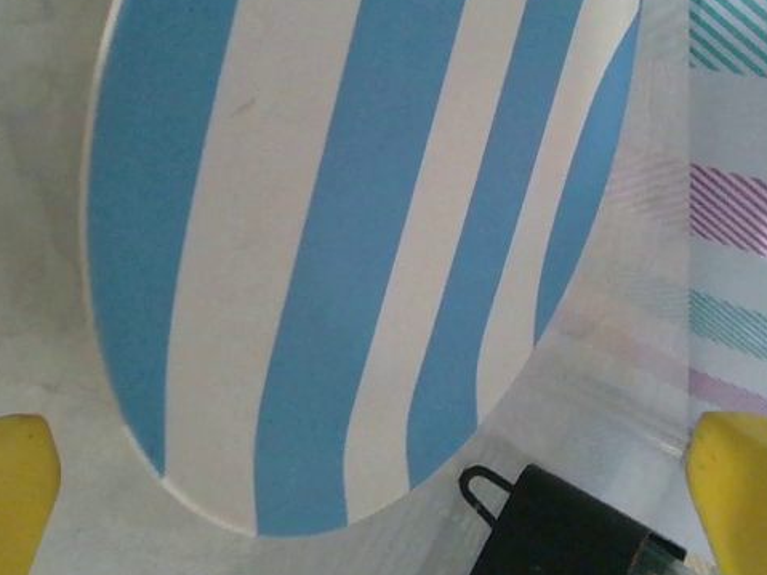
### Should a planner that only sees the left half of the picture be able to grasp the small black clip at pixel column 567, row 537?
No.

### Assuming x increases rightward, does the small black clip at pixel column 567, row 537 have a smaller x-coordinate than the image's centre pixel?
No.

